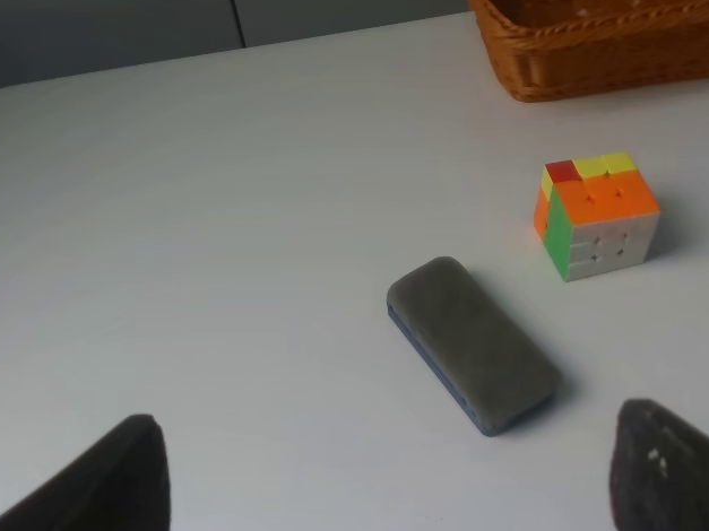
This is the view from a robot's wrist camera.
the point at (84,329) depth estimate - 46.7 cm
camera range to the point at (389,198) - 52.1 cm
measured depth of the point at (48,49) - 66.6 cm
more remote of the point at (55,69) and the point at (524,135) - the point at (55,69)
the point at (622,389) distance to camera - 40.9 cm
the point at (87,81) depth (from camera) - 63.9 cm
